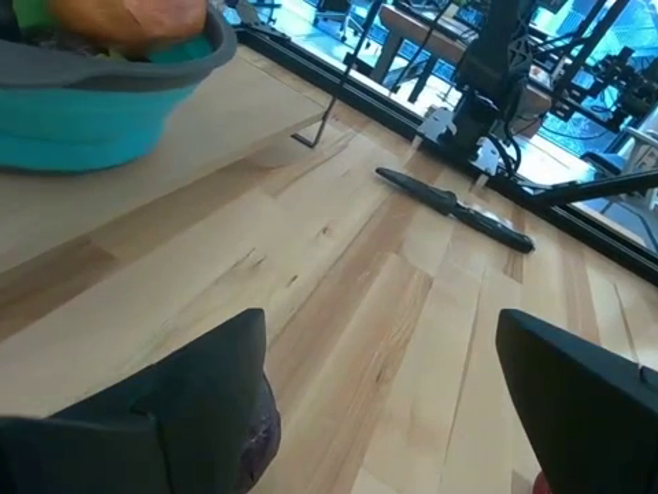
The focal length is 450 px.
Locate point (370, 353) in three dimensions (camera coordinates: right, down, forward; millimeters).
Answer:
(28, 70, 293)

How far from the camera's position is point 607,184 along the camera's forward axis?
575mm

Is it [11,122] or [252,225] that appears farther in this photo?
[252,225]

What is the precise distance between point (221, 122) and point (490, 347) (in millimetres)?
281

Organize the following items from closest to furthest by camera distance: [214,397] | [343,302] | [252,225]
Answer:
[214,397]
[343,302]
[252,225]

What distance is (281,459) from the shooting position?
0.709 feet

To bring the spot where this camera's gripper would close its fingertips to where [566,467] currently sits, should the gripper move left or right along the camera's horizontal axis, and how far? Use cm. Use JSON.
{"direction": "right", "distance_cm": 2.8}

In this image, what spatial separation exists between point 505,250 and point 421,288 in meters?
0.173

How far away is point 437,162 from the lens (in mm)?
624

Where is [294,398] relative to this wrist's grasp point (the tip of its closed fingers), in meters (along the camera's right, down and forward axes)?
(-0.034, 0.063, 0.136)

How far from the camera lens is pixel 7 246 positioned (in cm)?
19.7

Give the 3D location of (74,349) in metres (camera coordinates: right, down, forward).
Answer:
(-0.124, 0.050, 0.220)

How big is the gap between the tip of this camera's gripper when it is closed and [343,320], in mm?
202

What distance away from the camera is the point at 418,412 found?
0.270 m

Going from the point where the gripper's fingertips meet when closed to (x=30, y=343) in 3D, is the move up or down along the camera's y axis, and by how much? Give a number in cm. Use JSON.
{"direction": "down", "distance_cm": 2.5}

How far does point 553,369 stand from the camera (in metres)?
0.080

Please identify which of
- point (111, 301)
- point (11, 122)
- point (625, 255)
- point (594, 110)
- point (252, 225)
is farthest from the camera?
point (594, 110)

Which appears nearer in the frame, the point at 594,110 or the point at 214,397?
the point at 214,397

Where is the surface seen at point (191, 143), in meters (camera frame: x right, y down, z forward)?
(-0.097, -0.073, 0.320)

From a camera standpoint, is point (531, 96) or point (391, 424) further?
point (531, 96)

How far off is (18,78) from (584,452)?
20.8cm

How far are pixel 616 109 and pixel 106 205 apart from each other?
2.000m

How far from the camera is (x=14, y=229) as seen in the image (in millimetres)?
205

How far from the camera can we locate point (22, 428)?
0.119ft

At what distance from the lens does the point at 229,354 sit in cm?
8.0

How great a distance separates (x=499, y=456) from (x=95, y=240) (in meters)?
0.282

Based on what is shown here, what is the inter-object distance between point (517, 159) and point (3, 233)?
619 millimetres
